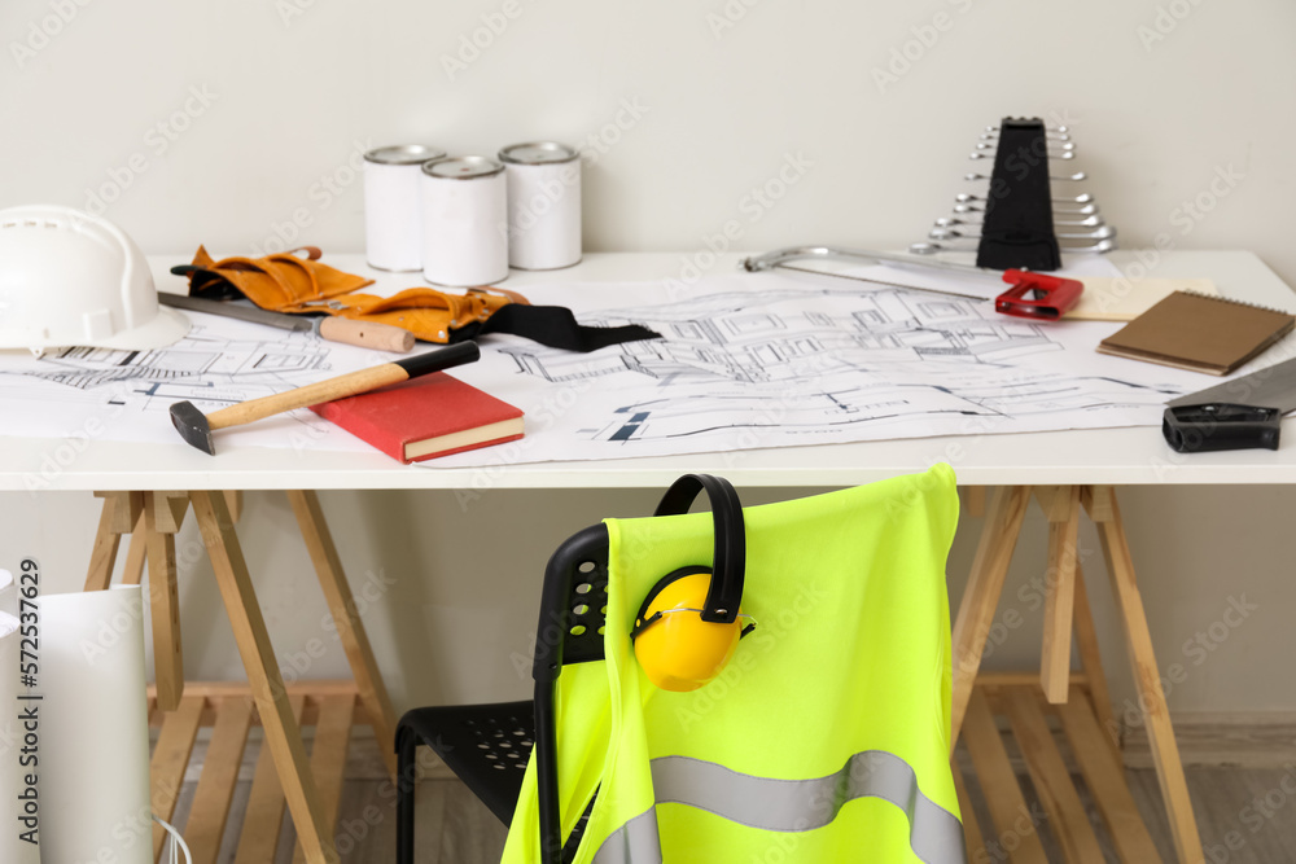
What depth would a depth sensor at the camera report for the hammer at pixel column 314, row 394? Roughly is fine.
1.6m.

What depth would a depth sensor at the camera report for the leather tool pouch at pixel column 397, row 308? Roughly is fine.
1.9m.

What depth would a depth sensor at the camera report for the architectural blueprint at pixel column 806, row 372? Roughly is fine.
1.8m.

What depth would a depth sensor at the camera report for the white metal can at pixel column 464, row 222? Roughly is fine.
1.9m.

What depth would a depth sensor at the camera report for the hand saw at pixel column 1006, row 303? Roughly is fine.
1.9m.

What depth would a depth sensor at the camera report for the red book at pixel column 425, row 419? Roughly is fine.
1.6m.

